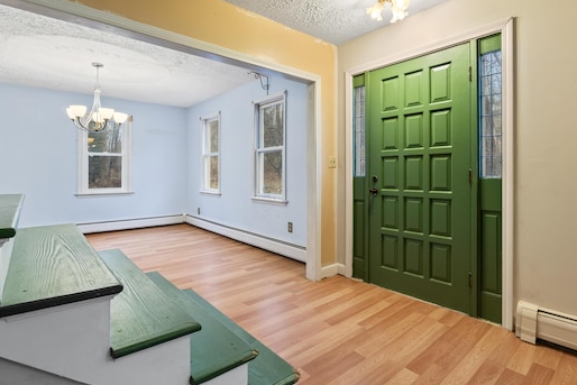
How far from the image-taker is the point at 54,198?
5.10 meters

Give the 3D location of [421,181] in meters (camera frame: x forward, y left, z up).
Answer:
(2.38, -1.11, 0.10)

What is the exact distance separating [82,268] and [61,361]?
0.95ft

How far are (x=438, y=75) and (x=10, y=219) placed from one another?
2.56 metres

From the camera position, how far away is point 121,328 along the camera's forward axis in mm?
1060

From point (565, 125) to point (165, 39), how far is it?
8.52 ft

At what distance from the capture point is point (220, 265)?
3548mm

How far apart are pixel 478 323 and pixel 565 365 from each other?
19.7 inches

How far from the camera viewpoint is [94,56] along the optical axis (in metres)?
3.47

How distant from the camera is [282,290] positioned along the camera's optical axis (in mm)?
2772

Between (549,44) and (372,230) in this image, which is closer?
(549,44)

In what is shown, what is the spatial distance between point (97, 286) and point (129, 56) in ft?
10.9

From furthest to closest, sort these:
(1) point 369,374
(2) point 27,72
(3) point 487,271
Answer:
(2) point 27,72, (3) point 487,271, (1) point 369,374

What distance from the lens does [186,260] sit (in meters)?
3.75

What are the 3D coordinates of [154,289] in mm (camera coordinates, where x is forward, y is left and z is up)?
(1447, 603, -436)

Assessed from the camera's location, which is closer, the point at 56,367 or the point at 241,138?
the point at 56,367

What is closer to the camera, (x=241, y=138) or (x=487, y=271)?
(x=487, y=271)

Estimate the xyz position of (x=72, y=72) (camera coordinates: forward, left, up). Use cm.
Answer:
(408, 281, 159)

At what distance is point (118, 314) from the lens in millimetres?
1157

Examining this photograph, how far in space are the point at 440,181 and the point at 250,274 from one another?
207cm

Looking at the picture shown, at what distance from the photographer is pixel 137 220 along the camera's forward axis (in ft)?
18.9

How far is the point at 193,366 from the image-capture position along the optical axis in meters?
1.14

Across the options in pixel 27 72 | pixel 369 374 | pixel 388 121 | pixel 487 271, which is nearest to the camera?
pixel 369 374
